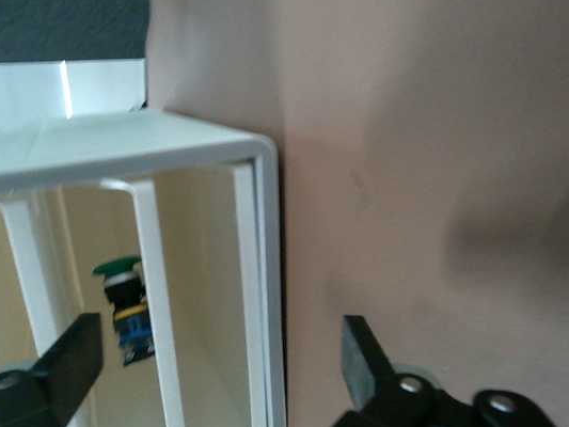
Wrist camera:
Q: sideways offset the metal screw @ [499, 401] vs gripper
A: right 0.069 m
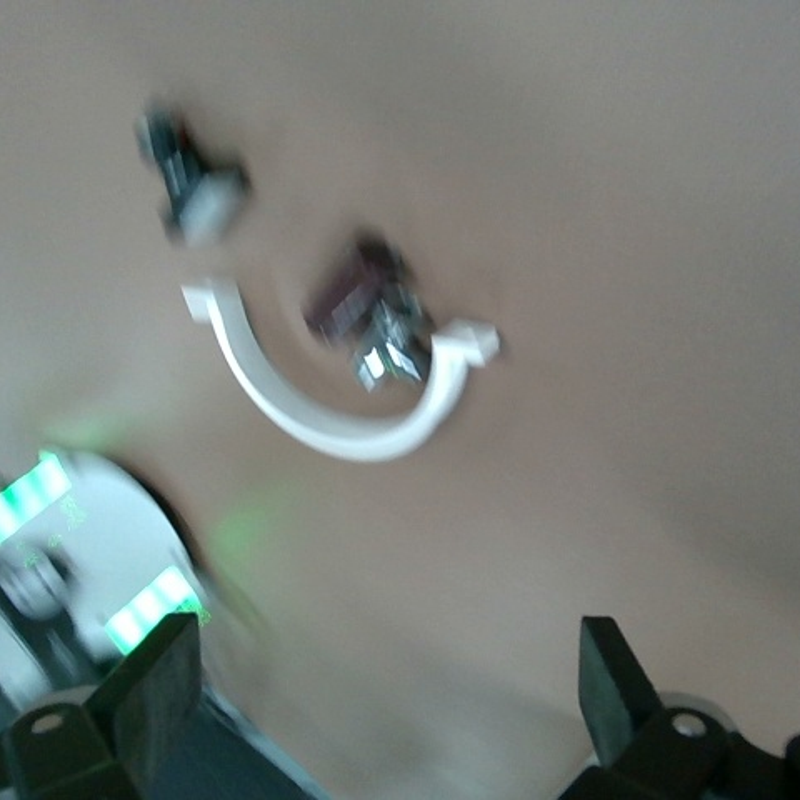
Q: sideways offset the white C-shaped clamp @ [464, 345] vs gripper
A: right 0.027 m
